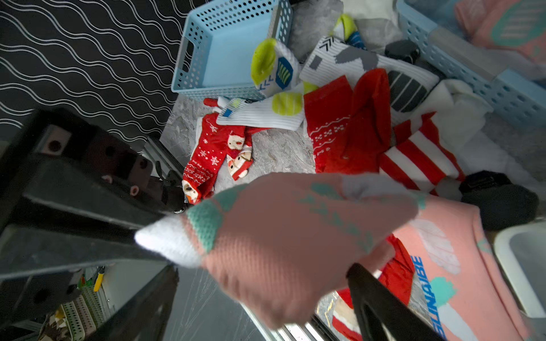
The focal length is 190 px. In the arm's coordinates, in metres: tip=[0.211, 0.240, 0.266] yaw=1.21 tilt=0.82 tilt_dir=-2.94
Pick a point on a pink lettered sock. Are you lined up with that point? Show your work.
Pink lettered sock: pixel (443, 266)
Spot straight below the gripper: (343, 230)
Gap right in the image ≈ 0.108 m
Gap up in the image ≈ -0.023 m
Image right, in the arm's axes = (cos(yaw), sin(yaw)) = (cos(1.21), sin(1.21)) = (0.353, 0.936)
Image up, in the arm's axes = (-sin(yaw), cos(yaw)) = (-0.936, 0.353)
Move = gap right * image right + gap up * image up = 0.108 * (0.353, 0.936) + (-0.023) * (-0.936, 0.353) = (0.060, 0.093) m
Goal = tip + move = (0.211, 0.240) + (0.060, 0.093) = (0.271, 0.333) m
Length of the move = sqrt(0.060^2 + 0.093^2) = 0.111 m
Lined up (within 0.02 m)? 0.111 >= 0.02, so no
